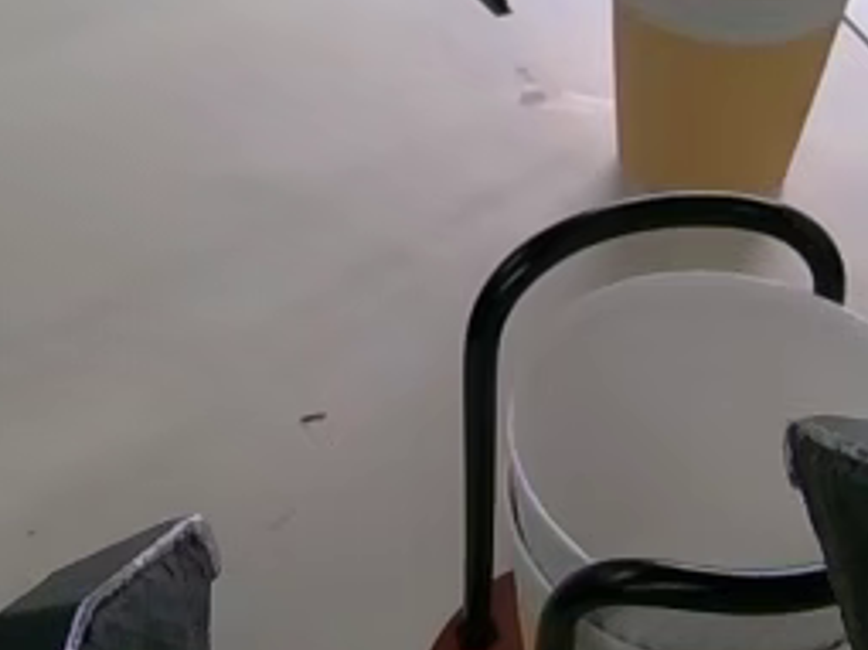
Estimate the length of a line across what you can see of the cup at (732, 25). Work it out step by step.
Real size ≈ 6.2 cm
Edges: (614, 25), (835, 25)
Apparent size = 835 - 614 = 221 px
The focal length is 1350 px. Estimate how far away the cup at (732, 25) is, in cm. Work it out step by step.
Depth = focal length * real size / apparent size = 1350 * 6.2 / 221 = 37.9 cm
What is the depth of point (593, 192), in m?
0.442
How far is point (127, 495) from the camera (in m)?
0.351
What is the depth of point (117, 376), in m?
0.382
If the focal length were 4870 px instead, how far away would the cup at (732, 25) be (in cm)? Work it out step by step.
Depth = focal length * real size / apparent size = 4870 * 6.2 / 221 = 136.6 cm
